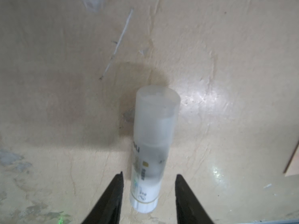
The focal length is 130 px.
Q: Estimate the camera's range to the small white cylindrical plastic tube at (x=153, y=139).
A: ~7.7 centimetres
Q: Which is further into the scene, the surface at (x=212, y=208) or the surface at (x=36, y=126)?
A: the surface at (x=212, y=208)
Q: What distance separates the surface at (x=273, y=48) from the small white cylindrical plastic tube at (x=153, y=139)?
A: ~8.9 centimetres
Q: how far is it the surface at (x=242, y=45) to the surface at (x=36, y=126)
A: ~14.4 centimetres
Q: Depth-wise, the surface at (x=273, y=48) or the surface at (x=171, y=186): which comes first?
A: the surface at (x=273, y=48)
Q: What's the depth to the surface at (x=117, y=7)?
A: ~6.5 centimetres
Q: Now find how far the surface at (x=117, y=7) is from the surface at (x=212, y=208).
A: ~21.2 centimetres
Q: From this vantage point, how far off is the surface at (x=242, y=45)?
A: ~7.8 centimetres
